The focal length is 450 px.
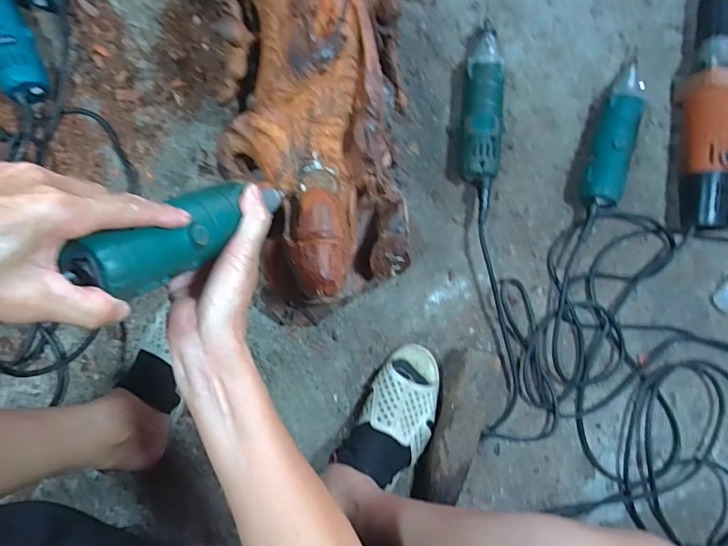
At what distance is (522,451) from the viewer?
0.595m

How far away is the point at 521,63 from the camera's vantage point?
2.033ft

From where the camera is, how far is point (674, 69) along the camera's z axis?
634 mm

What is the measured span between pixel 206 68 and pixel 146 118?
100 millimetres

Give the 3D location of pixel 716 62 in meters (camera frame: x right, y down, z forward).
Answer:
(0.447, -0.266, 0.575)

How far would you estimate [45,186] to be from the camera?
0.728 ft

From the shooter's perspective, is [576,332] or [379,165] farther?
[576,332]

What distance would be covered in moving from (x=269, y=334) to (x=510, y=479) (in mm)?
368

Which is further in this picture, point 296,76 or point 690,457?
point 690,457

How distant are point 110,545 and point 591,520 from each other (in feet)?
1.860

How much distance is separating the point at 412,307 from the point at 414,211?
128mm

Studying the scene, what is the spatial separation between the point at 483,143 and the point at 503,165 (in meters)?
0.069

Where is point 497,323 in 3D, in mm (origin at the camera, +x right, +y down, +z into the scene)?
(176, 67, 600)

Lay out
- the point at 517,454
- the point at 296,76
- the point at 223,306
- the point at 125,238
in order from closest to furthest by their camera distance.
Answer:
the point at 125,238 → the point at 223,306 → the point at 296,76 → the point at 517,454

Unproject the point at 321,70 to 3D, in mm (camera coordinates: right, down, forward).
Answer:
(-40, -190, 425)

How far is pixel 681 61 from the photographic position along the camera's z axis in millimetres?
632

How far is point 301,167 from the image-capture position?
452 millimetres

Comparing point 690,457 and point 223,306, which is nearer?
point 223,306

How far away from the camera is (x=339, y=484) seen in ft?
1.621

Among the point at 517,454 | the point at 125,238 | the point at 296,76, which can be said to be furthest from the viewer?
the point at 517,454

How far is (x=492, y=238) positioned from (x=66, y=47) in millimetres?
596

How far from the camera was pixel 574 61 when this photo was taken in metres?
0.623

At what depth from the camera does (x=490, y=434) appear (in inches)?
23.37
